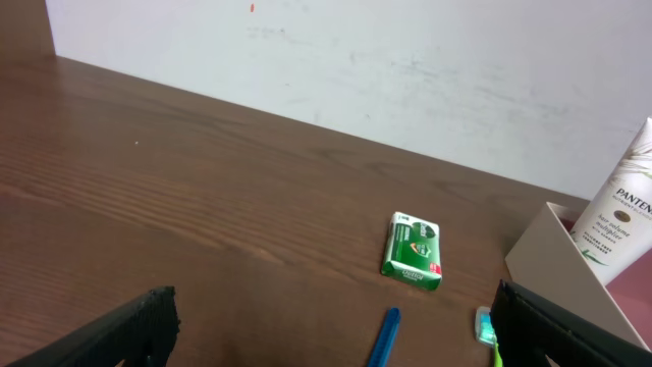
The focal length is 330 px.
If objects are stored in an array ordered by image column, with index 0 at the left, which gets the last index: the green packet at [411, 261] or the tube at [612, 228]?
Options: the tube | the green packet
the tube
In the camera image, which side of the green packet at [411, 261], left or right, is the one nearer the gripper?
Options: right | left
left
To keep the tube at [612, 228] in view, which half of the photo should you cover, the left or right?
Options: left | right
left
